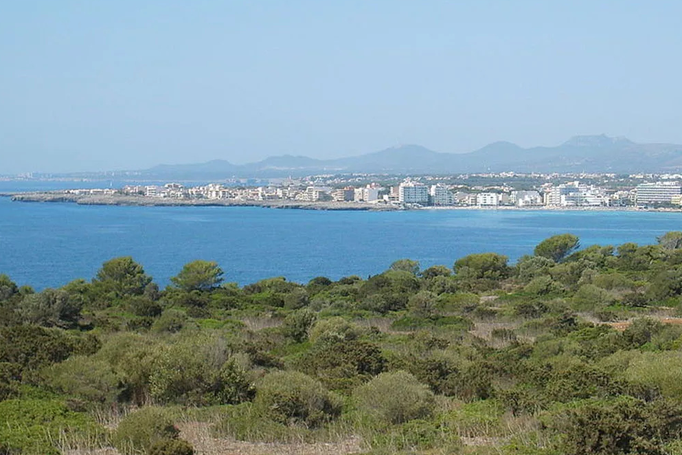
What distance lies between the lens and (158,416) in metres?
11.4

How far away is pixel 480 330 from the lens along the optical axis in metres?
25.2

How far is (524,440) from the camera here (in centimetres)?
1080

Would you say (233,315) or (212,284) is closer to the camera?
(233,315)

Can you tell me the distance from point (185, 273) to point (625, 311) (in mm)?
18718

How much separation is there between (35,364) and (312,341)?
6.82 meters

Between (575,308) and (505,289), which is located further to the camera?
(505,289)

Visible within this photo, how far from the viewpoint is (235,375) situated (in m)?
14.2

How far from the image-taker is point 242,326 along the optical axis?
25800 mm

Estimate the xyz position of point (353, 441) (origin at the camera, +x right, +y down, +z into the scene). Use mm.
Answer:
(155, 2675, 11572)

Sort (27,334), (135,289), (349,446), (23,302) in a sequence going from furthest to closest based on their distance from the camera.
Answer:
(135,289) > (23,302) > (27,334) > (349,446)

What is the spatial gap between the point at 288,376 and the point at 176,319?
12.2 metres

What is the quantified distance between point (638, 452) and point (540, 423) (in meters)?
2.28

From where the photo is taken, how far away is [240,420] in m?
12.2

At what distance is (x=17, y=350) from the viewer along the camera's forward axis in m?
16.5

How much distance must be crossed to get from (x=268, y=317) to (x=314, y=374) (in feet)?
42.4

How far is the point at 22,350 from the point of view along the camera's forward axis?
1660 centimetres

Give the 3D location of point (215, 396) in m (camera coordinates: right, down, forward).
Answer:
(-1.86, 2.52, 13.94)

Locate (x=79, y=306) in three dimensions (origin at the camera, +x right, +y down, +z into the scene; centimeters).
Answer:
(-750, 227, 2729)

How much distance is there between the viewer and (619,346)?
19.2 meters

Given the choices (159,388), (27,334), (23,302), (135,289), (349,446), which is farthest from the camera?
(135,289)

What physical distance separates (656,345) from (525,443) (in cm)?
922
